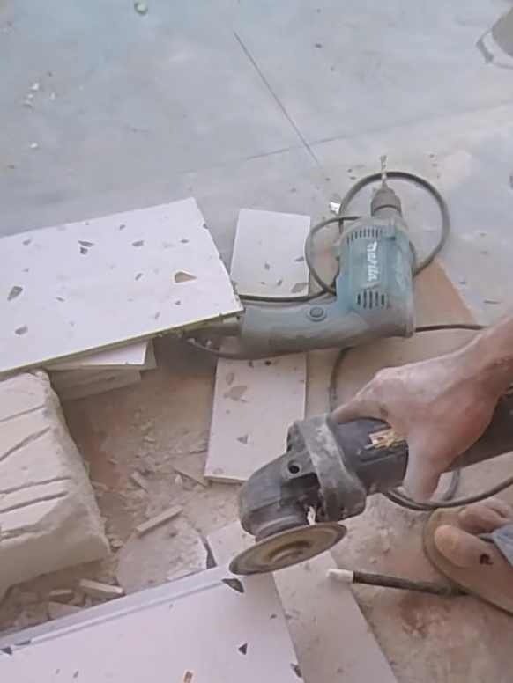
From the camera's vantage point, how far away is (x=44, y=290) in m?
0.58

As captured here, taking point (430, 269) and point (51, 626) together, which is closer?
point (51, 626)

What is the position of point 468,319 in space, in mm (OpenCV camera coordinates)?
(256, -27, 664)

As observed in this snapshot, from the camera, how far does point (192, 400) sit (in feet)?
2.00

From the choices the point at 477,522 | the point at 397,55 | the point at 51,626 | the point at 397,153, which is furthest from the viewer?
the point at 397,55

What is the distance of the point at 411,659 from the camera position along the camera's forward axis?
1.573 ft

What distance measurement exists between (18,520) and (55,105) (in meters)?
0.72

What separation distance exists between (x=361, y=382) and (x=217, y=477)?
0.649 feet

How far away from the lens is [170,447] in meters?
0.58

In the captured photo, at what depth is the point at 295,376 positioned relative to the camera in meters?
0.62

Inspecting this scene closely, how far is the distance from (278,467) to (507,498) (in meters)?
0.27

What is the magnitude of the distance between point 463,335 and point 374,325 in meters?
0.11

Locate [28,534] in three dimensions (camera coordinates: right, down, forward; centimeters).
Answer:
(-18.2, 15.5, 44.0)

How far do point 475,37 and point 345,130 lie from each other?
0.44m

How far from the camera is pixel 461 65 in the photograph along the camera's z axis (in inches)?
40.22

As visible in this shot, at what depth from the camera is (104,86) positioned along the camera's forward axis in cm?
93.2

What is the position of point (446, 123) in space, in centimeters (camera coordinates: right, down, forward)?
(32.3, -37.1, 93.6)

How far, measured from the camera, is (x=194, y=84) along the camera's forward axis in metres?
0.93

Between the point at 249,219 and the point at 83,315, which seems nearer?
the point at 83,315

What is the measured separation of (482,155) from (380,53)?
12.28 inches

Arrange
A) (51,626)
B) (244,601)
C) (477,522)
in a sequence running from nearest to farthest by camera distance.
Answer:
1. (244,601)
2. (51,626)
3. (477,522)

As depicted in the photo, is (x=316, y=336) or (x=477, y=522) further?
(x=316, y=336)

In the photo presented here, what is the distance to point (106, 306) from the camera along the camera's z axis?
0.56 m
